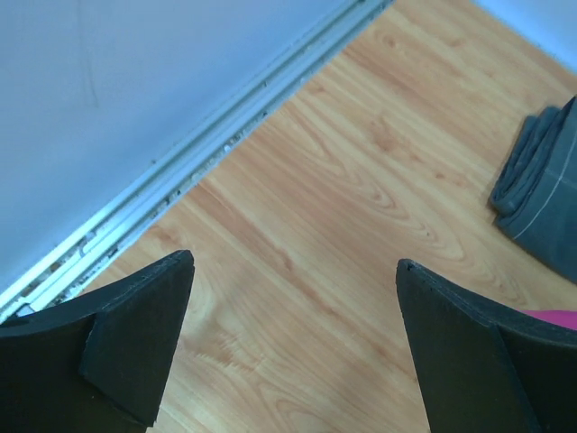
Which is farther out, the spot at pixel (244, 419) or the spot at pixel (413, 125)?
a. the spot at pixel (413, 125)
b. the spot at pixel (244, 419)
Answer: a.
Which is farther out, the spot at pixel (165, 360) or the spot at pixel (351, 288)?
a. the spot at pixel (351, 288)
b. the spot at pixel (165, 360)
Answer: a.
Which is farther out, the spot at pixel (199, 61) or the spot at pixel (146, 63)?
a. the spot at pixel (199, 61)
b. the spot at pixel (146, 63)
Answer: a.
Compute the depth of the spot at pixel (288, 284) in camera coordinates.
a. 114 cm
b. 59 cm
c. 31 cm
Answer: c.
